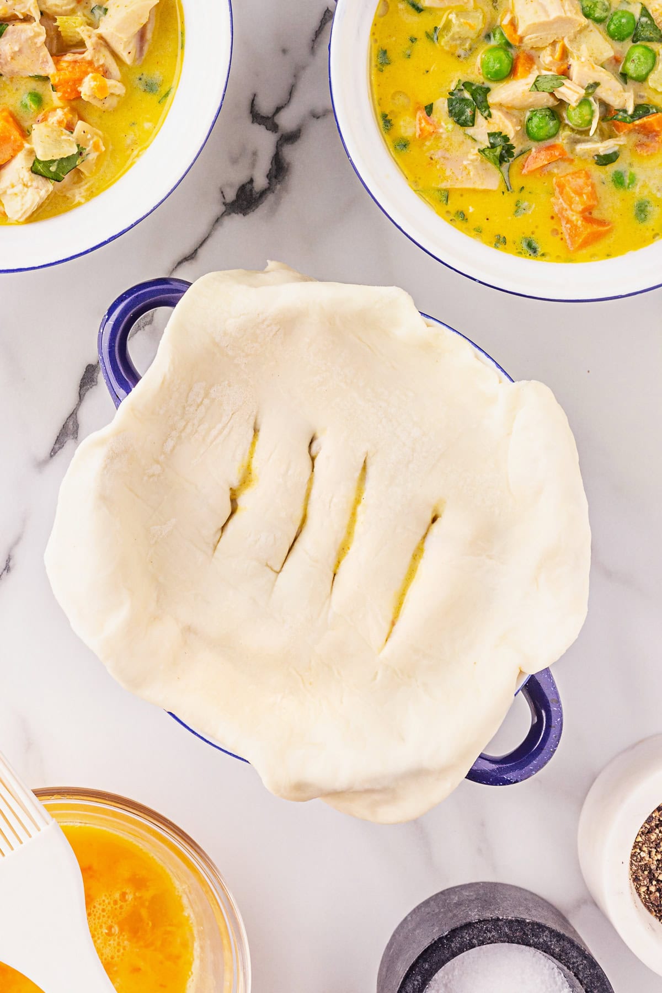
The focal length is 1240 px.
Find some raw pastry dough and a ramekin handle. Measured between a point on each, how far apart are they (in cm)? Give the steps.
Raw pastry dough: pixel (327, 538), depth ≈ 34.8 cm
Ramekin handle: pixel (123, 327), depth ≈ 34.0 cm
Offset in the image plane ≈ 8.1 cm
Depth offset = 34.8 − 34.0 = 0.8 cm
Distance = √(offset in the image plane² + depth offset²) = √(8.1² + 0.8²) = 8.1 cm
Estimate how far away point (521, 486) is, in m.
0.346
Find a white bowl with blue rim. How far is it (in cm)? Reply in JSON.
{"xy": [531, 683], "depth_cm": 35.7}
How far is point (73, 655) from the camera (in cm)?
39.7
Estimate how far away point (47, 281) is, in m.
0.390
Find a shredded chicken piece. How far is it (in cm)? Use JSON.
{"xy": [520, 94], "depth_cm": 36.1}
